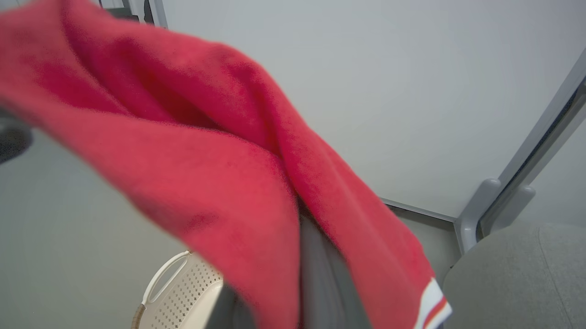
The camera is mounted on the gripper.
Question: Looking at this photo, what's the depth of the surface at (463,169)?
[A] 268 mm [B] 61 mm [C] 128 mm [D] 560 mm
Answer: D

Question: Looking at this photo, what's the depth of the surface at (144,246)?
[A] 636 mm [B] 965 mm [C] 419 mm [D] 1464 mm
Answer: A

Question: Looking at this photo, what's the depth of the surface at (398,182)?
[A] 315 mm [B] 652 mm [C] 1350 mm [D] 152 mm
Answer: B

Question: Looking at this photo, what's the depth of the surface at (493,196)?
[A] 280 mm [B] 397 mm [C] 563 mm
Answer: C

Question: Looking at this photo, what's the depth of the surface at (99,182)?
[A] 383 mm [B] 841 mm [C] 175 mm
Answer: B

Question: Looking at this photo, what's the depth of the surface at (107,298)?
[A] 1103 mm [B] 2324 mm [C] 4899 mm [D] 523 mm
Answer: D

